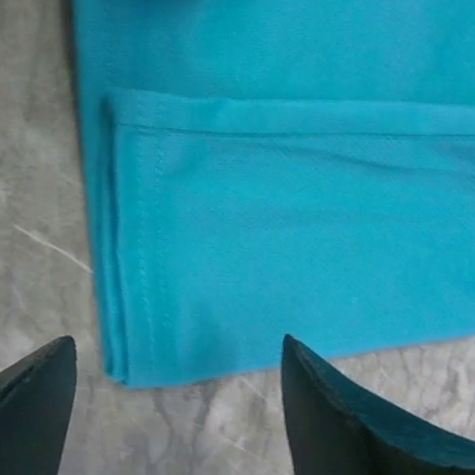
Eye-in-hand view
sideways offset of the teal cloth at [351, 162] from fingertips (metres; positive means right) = 0.06
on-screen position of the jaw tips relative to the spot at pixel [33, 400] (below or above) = above
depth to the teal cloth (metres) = 0.18
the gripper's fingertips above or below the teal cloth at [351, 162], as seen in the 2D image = below
